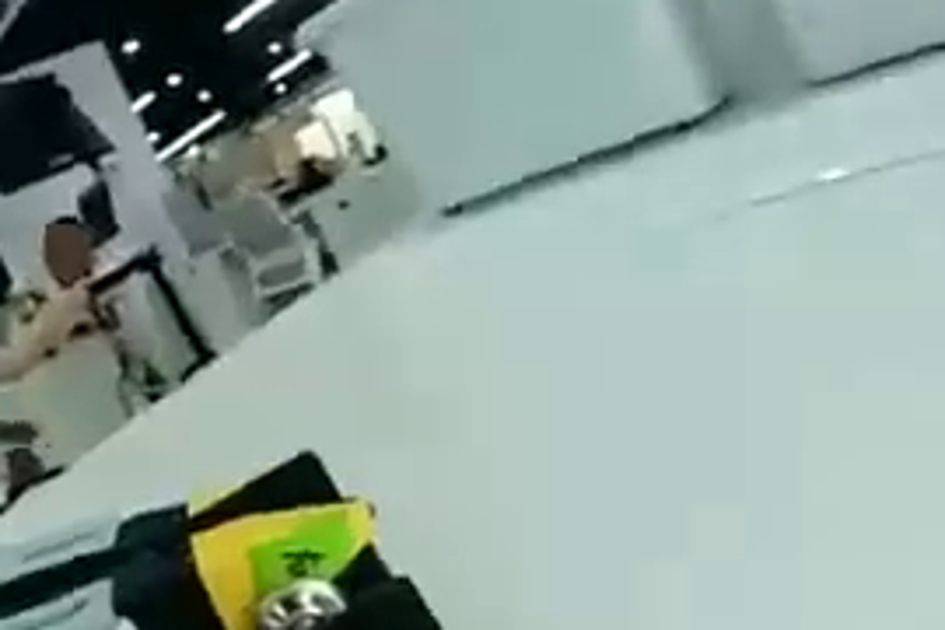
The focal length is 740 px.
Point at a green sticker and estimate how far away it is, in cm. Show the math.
Position in the image: (320, 544)
Opposite edges: (255, 579), (356, 528)
Apparent size = √((356 − 255)² + (579 − 528)²) = 113 px
True size ≈ 2.8 cm
Depth = focal length × true size ÷ apparent size = 740 × 2.8 ÷ 113 = 18.3 cm
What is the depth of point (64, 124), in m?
1.93
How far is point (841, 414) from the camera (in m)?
0.17
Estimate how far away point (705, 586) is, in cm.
14.2
